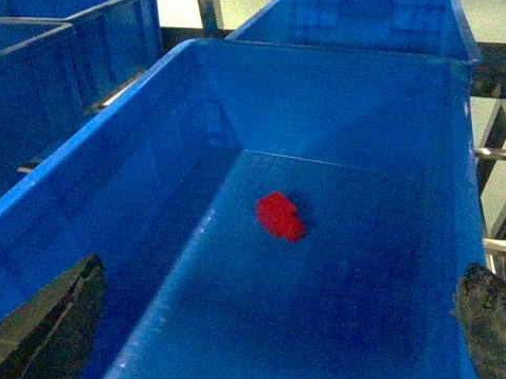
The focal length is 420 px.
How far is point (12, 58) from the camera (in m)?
0.596
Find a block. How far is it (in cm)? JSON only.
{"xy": [278, 216], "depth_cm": 47.3}
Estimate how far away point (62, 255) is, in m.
0.371
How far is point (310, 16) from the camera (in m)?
0.910
